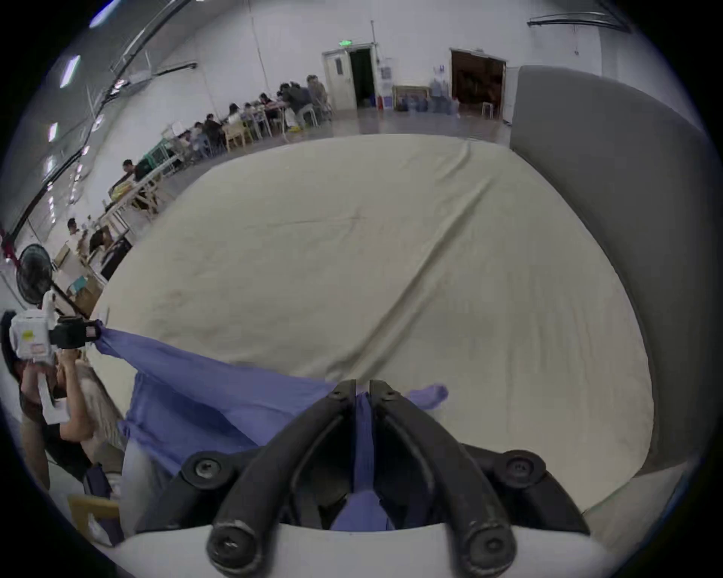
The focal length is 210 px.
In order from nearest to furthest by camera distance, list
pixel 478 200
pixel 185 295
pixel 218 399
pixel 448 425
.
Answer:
pixel 218 399, pixel 448 425, pixel 185 295, pixel 478 200

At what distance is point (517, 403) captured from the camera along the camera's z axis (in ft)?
0.689

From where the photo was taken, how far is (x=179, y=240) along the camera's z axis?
1.895 feet

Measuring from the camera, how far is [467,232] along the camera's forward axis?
0.410 m

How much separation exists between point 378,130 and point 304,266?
3.843 metres

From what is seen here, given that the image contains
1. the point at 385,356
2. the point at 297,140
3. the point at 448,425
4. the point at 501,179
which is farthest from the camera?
the point at 297,140

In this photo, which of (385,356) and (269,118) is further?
(269,118)

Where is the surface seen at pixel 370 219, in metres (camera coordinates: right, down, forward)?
(0.021, -0.158, 0.468)

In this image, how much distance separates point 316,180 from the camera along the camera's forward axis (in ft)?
2.116

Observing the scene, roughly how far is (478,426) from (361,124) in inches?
190.61

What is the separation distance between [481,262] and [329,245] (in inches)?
11.84

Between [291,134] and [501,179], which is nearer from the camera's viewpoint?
[501,179]

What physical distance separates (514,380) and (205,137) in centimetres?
653.6

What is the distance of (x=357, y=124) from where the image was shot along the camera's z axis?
3.554 m

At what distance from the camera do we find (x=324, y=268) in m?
0.393

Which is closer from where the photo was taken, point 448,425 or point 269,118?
point 448,425

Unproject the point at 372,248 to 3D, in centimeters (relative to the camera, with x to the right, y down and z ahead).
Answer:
(2.2, -8.0, 41.0)

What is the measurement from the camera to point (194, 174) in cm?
356.9

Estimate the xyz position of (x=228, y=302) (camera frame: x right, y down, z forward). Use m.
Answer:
(-0.262, 0.027, 0.371)

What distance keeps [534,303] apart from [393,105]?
6512 millimetres

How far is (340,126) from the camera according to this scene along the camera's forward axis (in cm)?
357.9

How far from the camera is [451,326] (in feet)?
0.966

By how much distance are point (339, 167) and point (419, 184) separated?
316 millimetres
